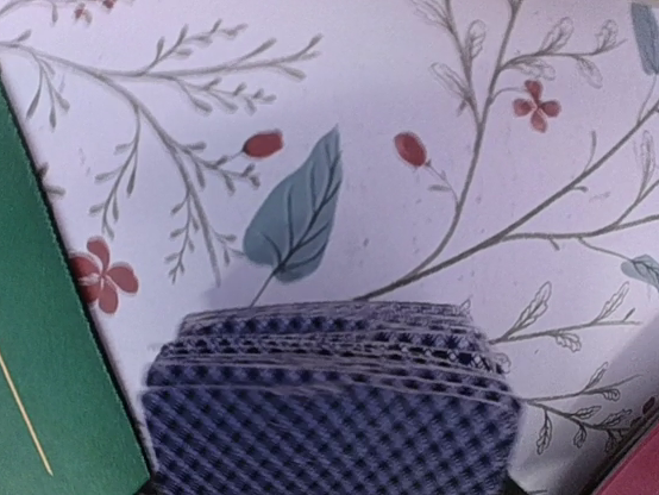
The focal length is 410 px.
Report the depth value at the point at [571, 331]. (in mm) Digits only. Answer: 89
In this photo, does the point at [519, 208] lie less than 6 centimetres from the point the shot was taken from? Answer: no
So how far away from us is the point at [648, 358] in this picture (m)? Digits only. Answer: 0.092
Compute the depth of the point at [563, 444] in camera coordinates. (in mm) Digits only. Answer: 94
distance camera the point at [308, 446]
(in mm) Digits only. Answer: 56
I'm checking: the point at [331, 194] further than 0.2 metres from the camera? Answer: no
